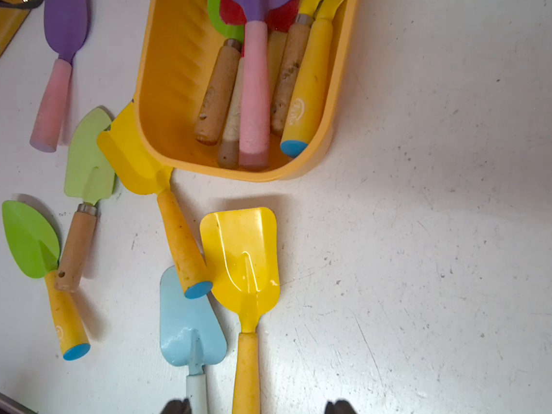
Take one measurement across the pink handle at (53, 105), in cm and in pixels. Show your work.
Physical span ≈ 10.4 cm
Edges: (41, 150), (66, 62)
Span in the image = √((66 - 41)² + (150 - 62)²) = 91 px
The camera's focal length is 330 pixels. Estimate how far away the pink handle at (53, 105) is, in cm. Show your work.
Distance from the camera = focal length × physical span / span in the image = 330 × 10.4 / 91 = 37.7 cm
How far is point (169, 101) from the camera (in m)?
0.294
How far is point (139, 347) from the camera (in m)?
0.340
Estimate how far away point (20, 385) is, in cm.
40.5
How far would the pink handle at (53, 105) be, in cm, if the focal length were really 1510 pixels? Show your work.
Distance from the camera = focal length × physical span / span in the image = 1510 × 10.4 / 91 = 172.6 cm
